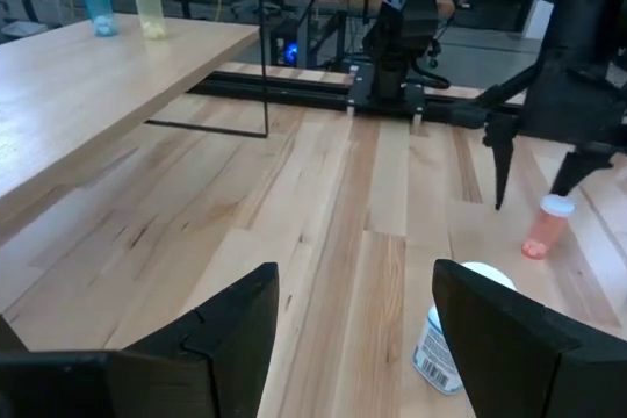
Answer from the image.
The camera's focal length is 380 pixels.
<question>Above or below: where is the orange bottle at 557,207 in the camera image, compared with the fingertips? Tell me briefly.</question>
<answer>The orange bottle at 557,207 appears above the fingertips in the camera image.</answer>
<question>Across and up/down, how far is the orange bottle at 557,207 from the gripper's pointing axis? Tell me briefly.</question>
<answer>It's 20.0 cm to the right and 5.3 cm down.</answer>
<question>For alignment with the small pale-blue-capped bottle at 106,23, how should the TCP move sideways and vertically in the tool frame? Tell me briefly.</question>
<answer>About 22.9 cm to the left and 10.7 cm up.</answer>
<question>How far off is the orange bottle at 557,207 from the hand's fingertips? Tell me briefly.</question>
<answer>That's about 30.0 cm.</answer>
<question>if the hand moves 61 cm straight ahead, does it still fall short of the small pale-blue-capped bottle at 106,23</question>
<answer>No</answer>
